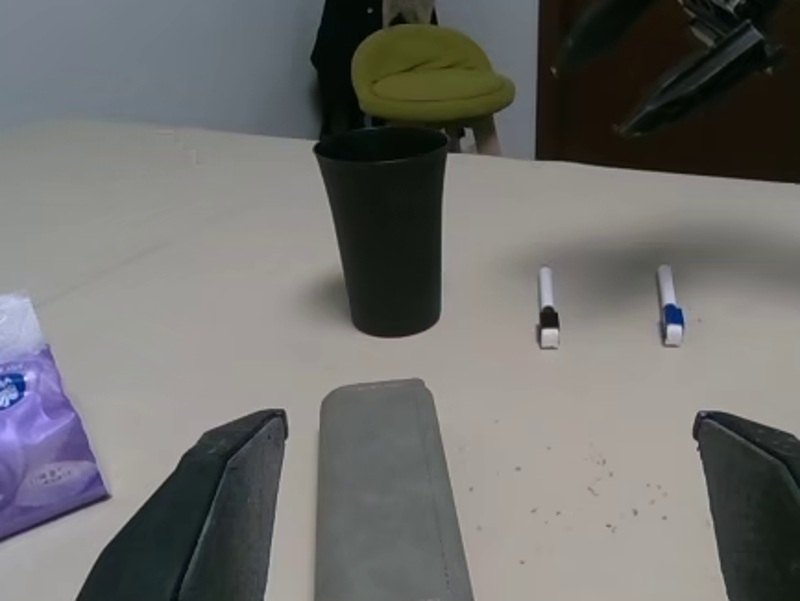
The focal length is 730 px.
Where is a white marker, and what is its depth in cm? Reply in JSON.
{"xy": [671, 315], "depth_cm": 45.4}
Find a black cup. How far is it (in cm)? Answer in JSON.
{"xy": [385, 172], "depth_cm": 40.0}
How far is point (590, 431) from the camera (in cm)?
37.6
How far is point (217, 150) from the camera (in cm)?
91.1
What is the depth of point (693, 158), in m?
2.219
